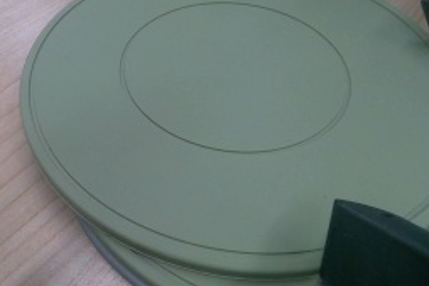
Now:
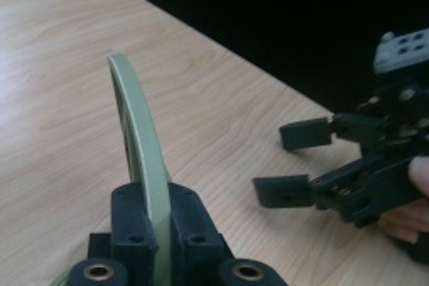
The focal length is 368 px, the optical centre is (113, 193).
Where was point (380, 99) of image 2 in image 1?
moved
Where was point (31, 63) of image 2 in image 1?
out of view
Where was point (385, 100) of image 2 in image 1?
moved
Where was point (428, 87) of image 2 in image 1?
moved
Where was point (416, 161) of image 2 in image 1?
out of view
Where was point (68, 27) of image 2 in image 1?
out of view
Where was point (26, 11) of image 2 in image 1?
out of view
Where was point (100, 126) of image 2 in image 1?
out of view
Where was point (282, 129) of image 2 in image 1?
out of view
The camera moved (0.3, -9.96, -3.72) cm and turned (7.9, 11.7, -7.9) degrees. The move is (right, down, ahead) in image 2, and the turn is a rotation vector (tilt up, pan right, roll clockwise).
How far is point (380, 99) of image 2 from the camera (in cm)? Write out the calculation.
Same point in image 1: it moved, so can't triangulate
Depth by eye ≈ 22.7 cm
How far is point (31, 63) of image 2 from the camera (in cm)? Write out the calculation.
Same point in image 1: out of view, so can't triangulate
Depth by eye ≈ 34.8 cm
